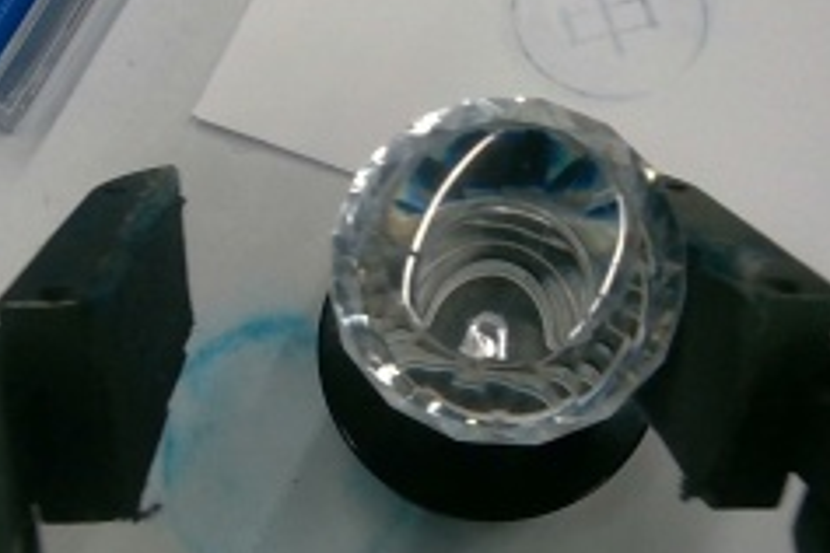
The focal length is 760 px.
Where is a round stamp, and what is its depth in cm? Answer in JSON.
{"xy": [611, 15], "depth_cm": 15.5}
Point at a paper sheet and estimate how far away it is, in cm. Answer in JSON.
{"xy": [761, 1], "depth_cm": 15.4}
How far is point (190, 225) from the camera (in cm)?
14.9
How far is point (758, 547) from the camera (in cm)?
12.7
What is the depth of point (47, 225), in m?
0.151
